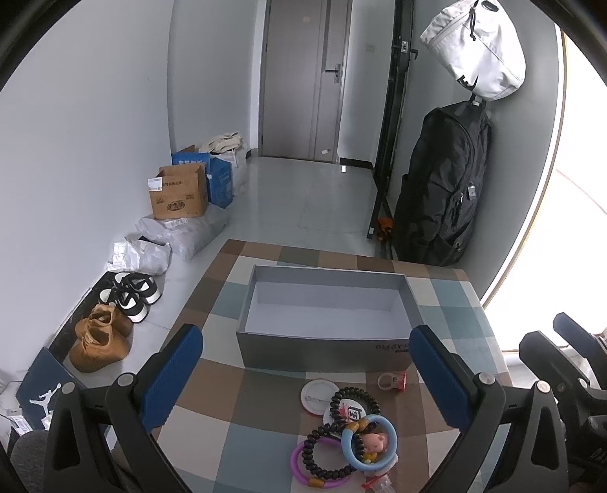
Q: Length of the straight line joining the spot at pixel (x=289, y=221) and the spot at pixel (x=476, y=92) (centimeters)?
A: 112.1 cm
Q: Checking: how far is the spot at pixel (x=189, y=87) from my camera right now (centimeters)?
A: 111.5 cm
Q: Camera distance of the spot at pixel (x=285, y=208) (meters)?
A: 1.478 m
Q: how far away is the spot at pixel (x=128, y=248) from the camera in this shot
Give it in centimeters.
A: 82.4 cm
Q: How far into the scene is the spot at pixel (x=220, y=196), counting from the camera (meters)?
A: 1.327 m
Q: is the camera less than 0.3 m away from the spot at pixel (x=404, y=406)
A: yes
